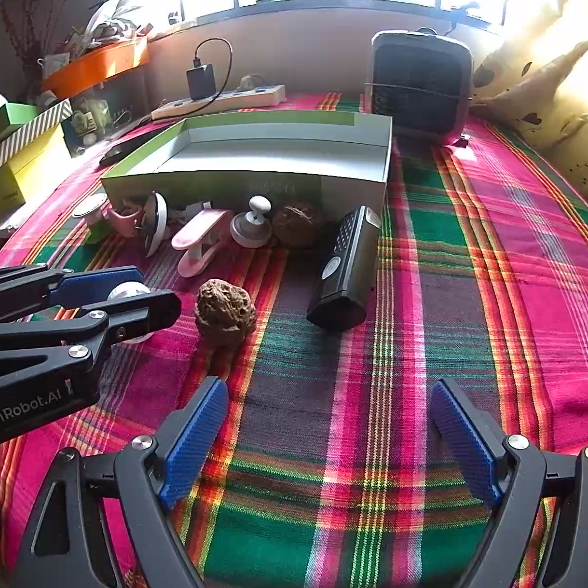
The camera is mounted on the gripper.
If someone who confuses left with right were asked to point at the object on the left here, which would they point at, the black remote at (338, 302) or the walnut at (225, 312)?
the black remote
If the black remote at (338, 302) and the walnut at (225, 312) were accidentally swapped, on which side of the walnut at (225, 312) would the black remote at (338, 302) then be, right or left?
left
